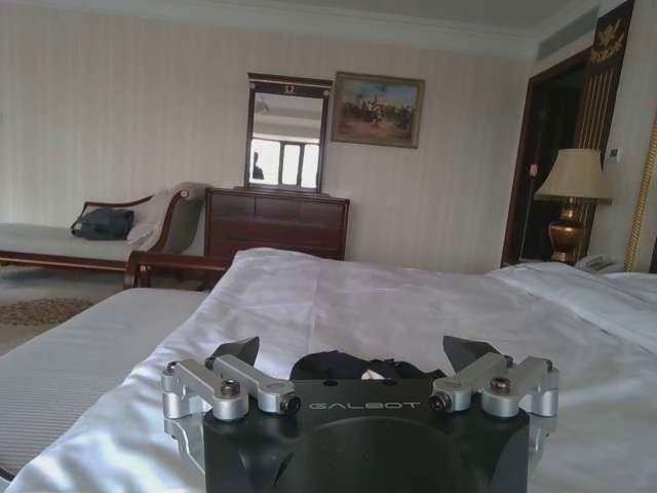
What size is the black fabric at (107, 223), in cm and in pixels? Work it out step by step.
True span ≈ 49.6 cm
Edge pixels: (73, 223), (132, 223)
Apparent span = 132 - 73 = 59 px
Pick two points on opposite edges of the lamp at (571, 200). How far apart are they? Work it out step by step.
True span ≈ 59.5 cm
Edge pixels: (550, 239), (598, 151)
Apparent span = √((598 - 550)² + (239 - 151)²) = 100 px
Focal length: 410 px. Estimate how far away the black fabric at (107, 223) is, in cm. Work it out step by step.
Depth = focal length · true span / apparent span = 410 · 49.6 / 59 = 344.7 cm
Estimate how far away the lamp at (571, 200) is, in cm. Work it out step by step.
Depth = focal length · true span / apparent span = 410 · 59.5 / 100 = 243.9 cm
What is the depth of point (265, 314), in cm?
99.5
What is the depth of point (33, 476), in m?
0.419
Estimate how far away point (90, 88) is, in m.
3.559
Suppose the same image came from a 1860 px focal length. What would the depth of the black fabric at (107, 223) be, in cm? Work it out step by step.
Depth = focal length · true span / apparent span = 1860 · 49.6 / 59 = 1563.7 cm
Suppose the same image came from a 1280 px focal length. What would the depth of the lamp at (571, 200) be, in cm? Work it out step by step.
Depth = focal length · true span / apparent span = 1280 · 59.5 / 100 = 761.6 cm
